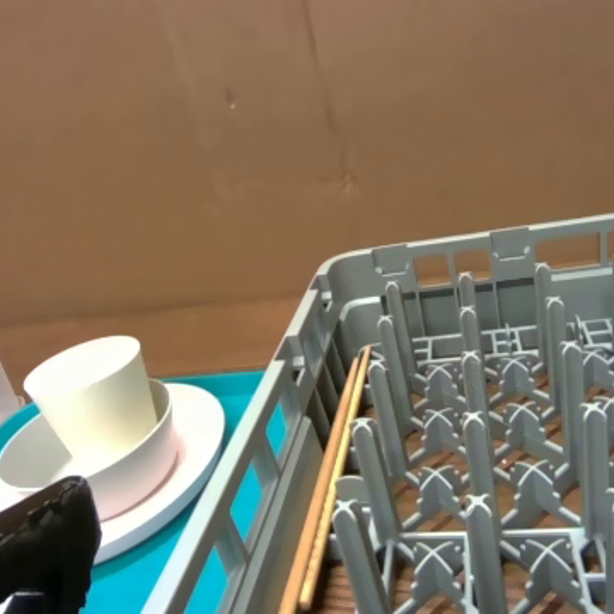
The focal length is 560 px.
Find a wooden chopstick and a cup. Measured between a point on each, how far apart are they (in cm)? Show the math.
Wooden chopstick: pixel (338, 432), depth ≈ 36.7 cm
Cup: pixel (87, 389), depth ≈ 35.4 cm
Difference in the image plane ≈ 16.3 cm
Depth difference = 36.7 − 35.4 = 1.3 cm
Distance = √(difference in the image plane² + depth difference²) = √(16.3² + 1.3²) = 16.4 cm
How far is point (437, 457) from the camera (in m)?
0.352
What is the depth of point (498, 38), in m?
0.510
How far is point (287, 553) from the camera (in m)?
0.277
